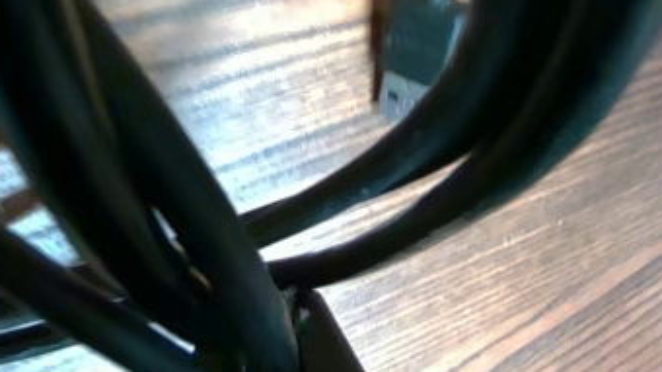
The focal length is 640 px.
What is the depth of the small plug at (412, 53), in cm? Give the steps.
Actual size ≈ 2.6 cm
Edge pixels: (391, 116), (430, 2)
Size in the image = √((430 - 391)² + (116 - 2)²) = 120 px
Distance from the camera = focal length · actual size / size in the image = 640 · 2.6 / 120 = 13.9 cm
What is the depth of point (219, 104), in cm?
12.4
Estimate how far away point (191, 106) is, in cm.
12.2
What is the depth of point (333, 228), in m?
0.141
